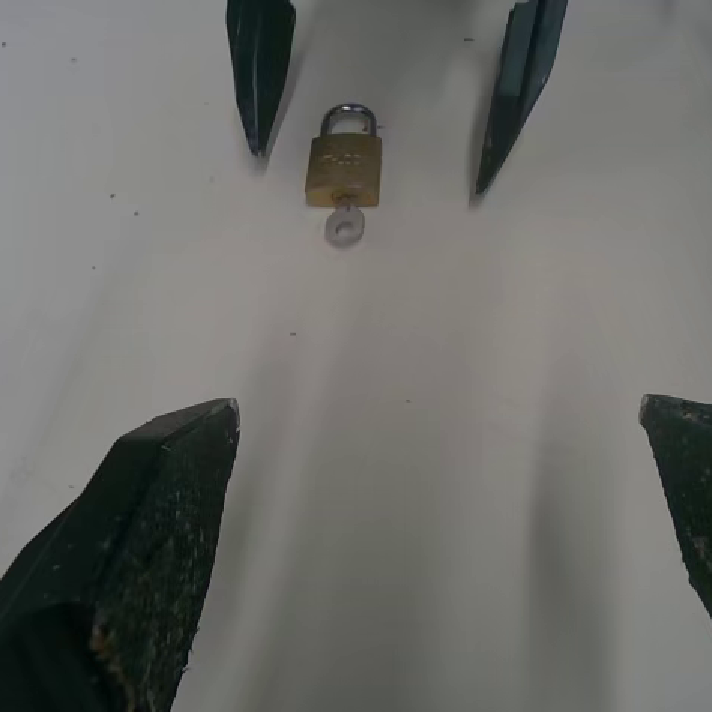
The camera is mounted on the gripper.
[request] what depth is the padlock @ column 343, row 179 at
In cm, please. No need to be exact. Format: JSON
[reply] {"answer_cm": 18}
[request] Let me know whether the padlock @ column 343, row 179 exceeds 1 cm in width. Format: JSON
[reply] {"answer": true}
